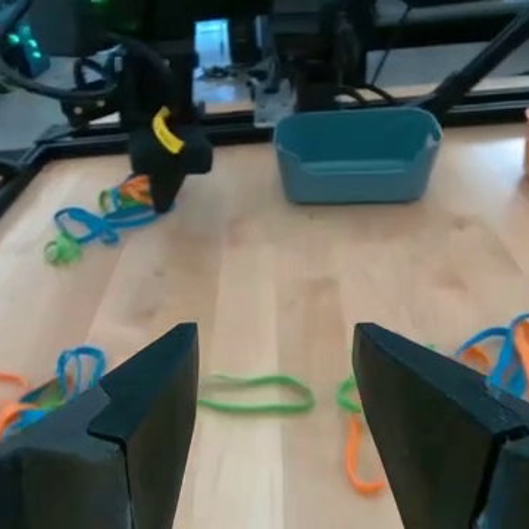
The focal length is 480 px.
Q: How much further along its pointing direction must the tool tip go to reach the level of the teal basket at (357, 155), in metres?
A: 0.427 m ahead.
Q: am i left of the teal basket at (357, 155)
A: Yes.
